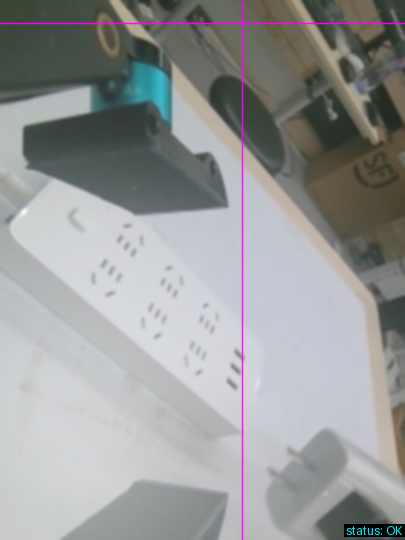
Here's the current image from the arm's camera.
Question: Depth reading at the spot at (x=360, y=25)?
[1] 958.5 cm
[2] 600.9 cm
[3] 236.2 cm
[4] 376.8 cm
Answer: [3]

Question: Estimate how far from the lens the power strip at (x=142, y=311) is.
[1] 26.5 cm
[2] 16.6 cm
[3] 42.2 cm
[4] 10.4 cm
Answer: [1]

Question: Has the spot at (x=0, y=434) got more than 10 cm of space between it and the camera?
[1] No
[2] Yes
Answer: [2]

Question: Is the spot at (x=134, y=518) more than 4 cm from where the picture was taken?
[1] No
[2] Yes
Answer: [2]

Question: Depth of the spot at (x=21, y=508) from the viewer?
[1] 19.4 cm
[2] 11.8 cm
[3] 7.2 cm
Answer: [1]

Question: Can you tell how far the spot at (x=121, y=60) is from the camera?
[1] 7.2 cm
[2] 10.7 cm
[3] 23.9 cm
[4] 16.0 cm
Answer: [1]

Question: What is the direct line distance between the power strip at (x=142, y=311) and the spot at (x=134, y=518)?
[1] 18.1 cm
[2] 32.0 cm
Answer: [1]

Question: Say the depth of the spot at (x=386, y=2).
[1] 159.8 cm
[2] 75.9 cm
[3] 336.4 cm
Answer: [1]

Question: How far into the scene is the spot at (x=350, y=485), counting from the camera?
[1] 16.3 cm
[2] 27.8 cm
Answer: [1]

